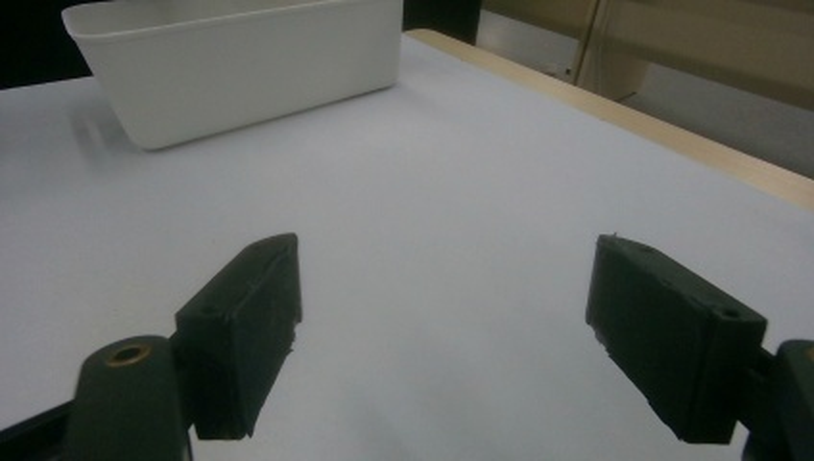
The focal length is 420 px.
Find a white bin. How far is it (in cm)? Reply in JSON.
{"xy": [240, 58], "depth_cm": 33.7}
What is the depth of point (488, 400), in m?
0.192
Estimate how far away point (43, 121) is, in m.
0.378
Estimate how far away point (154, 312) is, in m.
0.225
